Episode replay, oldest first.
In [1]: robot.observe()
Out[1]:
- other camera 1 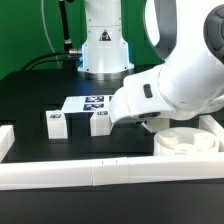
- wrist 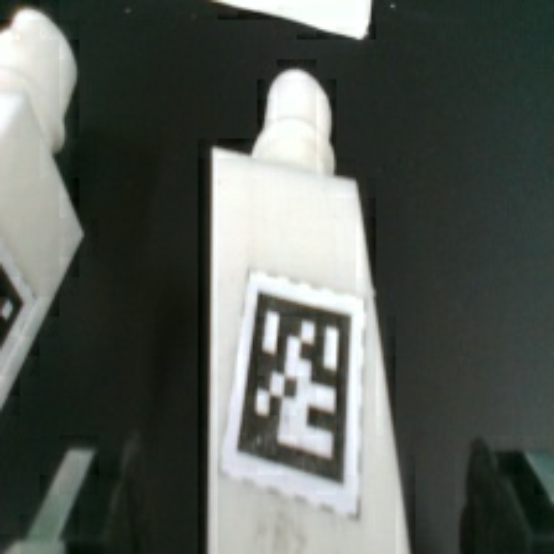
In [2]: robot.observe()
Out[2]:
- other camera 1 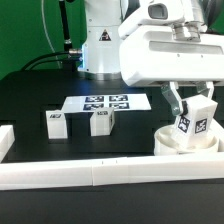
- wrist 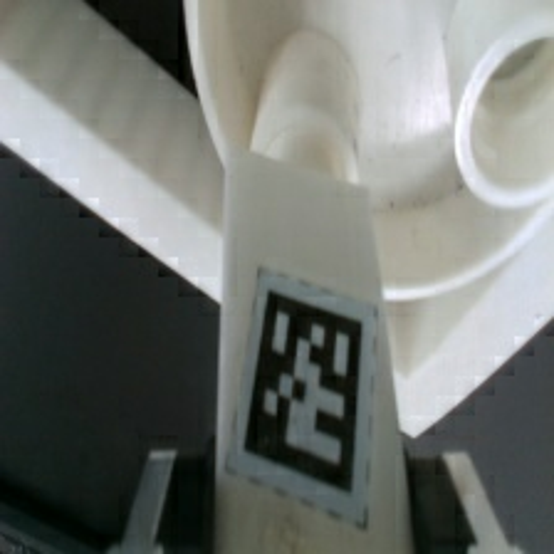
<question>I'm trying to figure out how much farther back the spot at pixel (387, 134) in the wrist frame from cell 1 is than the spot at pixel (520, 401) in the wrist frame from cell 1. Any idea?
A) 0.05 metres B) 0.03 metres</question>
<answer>B)</answer>
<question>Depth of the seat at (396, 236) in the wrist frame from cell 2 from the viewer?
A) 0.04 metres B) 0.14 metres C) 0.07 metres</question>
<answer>B)</answer>
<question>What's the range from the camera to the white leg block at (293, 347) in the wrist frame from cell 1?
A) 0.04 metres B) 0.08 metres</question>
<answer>B)</answer>
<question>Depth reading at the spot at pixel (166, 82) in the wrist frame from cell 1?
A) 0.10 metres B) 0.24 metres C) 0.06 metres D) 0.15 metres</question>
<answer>D)</answer>
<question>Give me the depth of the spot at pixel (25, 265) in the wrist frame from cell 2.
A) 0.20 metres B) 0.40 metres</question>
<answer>A)</answer>
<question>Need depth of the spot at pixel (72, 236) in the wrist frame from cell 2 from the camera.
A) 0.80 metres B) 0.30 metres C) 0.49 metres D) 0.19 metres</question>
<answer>D)</answer>
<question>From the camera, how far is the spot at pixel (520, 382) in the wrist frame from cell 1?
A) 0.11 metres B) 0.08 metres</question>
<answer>A)</answer>
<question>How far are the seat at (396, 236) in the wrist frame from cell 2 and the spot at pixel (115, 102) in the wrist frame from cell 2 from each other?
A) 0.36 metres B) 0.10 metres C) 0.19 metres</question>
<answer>B)</answer>
